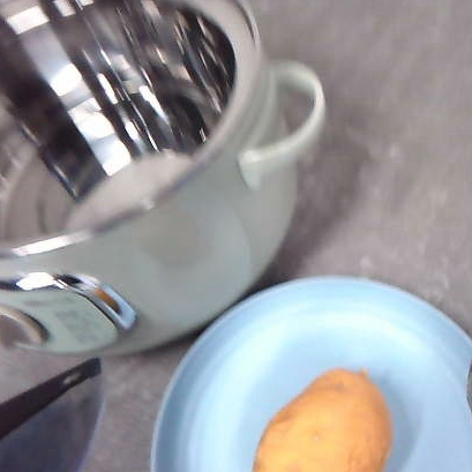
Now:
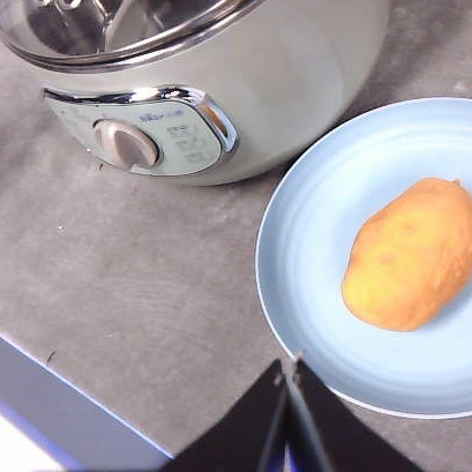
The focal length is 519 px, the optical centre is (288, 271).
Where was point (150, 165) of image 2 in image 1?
[36, 344]
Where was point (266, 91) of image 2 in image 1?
[169, 277]
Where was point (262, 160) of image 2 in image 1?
[165, 334]
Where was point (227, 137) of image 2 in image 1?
[124, 319]
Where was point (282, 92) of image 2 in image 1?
[187, 277]
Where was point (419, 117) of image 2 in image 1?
[327, 294]
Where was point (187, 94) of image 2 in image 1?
[79, 282]
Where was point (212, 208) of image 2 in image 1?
[109, 377]
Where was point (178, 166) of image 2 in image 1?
[67, 345]
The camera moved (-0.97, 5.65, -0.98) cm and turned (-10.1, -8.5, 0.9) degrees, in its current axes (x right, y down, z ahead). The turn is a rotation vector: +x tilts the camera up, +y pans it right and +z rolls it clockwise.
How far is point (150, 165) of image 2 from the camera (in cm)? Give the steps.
Same point in image 1: (36, 344)
Lens distortion: small
Without the rotation = (36, 344) rotated by (10.1, 8.5, -0.9) degrees = (128, 253)
Shift in y = 253 - 165 = 88 px
Pixels from centre = 253 - 271 = -18 px
Depth = (focal length * move down - pixels from centre * move ahead) / shift = (519 * 5.65 - (-18) * (-0.98)) / 88 = (2932.35 - 17.64) / 88 = 2914.71 / 88 = 33.1 cm
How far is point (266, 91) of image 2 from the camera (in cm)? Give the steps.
Same point in image 1: (169, 277)
Lens distortion: small
Without the rotation = (169, 277) rotated by (10.1, 8.5, -0.9) degrees = (246, 187)
Shift in y = 187 - 91 = 96 px
Pixels from centre = 187 - 271 = -84 px
Depth = (focal length * move down - pixels from centre * move ahead) / shift = (519 * 5.65 - (-84) * (-0.98)) / 96 = (2932.35 - 82.32) / 96 = 2850.03 / 96 = 29.7 cm
